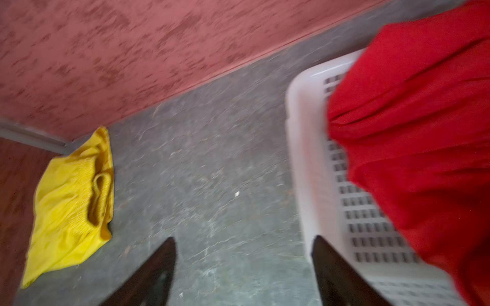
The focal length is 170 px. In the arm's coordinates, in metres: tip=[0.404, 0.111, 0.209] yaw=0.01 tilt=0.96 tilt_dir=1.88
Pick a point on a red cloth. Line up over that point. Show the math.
Red cloth: pixel (409, 110)
Where the gripper would land: (291, 237)
Offset right in the image ≈ 0.165 m
Offset up in the image ≈ 0.131 m
Image right, in the arm's axes = (cos(yaw), sin(yaw)) = (cos(0.01), sin(0.01)) = (1.000, 0.010)
Image up, in the arm's axes = (-sin(yaw), cos(yaw)) = (-0.010, 1.000)
Move = offset right × image right + offset up × image up = 0.165 × (1.000, 0.010) + 0.131 × (-0.010, 1.000) = (0.164, 0.133) m
Goal = tip + move = (0.404, 0.111) + (0.164, 0.133) = (0.568, 0.244) m
Distance to move = √(0.164² + 0.133²) = 0.211 m
Lined up to begin with (within 0.02 m)? 0.211 ≥ 0.02, so no
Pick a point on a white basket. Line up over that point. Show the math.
White basket: pixel (341, 215)
Where the gripper would land: (291, 237)
Offset right in the image ≈ 0.074 m
Offset up in the image ≈ 0.027 m
Image right, in the arm's axes = (cos(yaw), sin(yaw)) = (cos(0.01), sin(0.01)) = (1.000, 0.010)
Image up, in the arm's axes = (-sin(yaw), cos(yaw)) = (-0.010, 1.000)
Move = offset right × image right + offset up × image up = 0.074 × (1.000, 0.010) + 0.027 × (-0.010, 1.000) = (0.074, 0.028) m
Goal = tip + move = (0.404, 0.111) + (0.074, 0.028) = (0.478, 0.139) m
Distance to move = √(0.074² + 0.028²) = 0.079 m
Lined up to begin with (within 0.02 m)? 0.079 ≥ 0.02, so no
